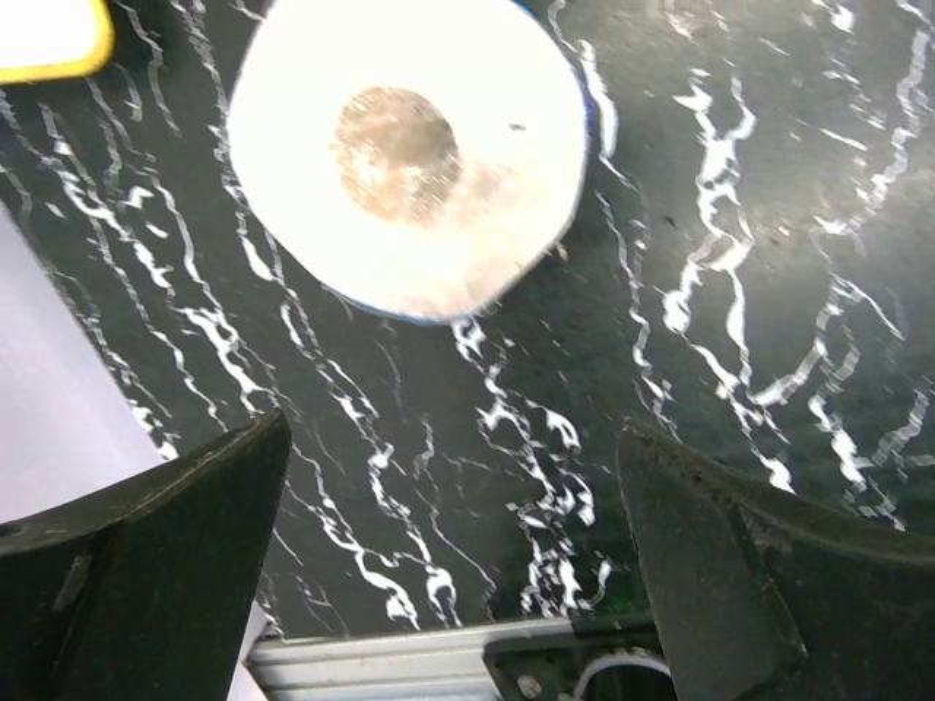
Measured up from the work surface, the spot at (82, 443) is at 21 millimeters.
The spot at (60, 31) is 36 millimeters above the work surface.
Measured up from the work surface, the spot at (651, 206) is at 0 millimeters.
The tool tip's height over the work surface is 156 millimeters.
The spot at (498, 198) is 114 millimeters above the work surface.
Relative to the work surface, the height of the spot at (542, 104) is 116 millimeters.
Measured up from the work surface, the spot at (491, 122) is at 114 millimeters.
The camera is 280 millimeters above the work surface.
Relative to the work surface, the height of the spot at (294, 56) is 111 millimeters.
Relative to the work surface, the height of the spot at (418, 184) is 112 millimeters.
